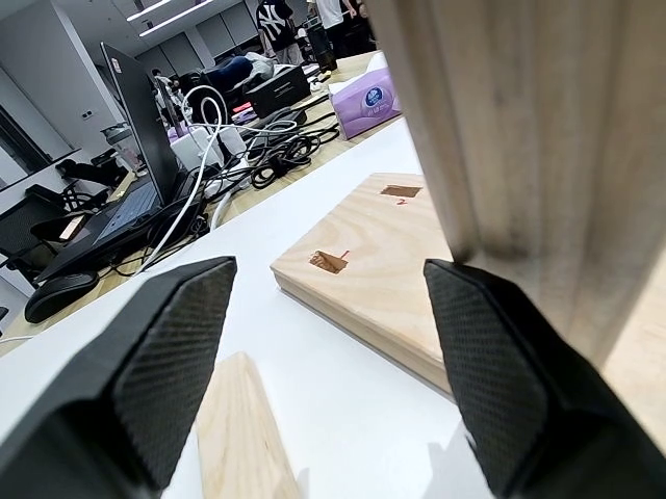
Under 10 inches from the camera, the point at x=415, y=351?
yes
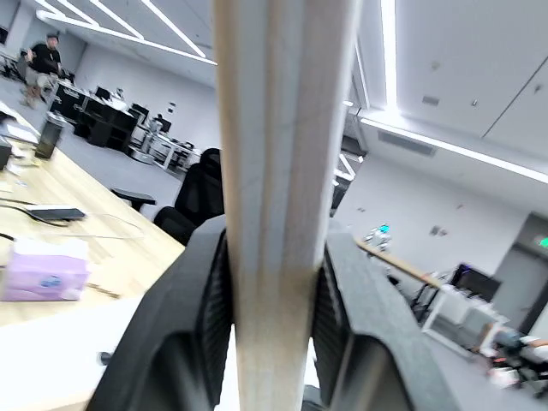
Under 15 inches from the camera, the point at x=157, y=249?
no
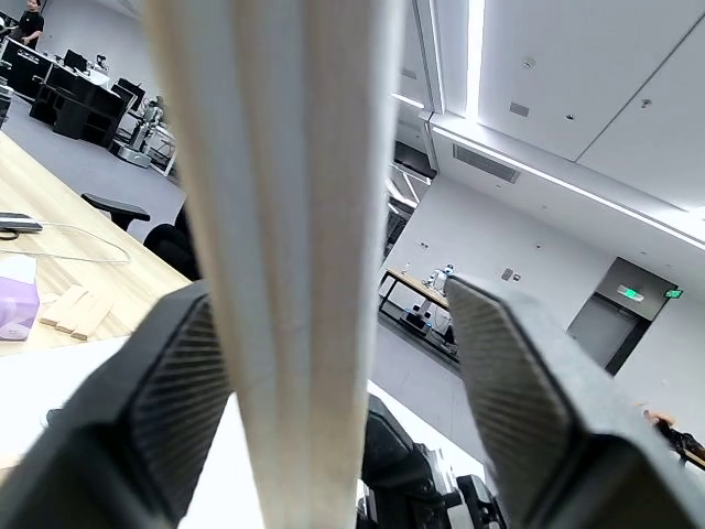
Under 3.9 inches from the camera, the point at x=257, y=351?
yes
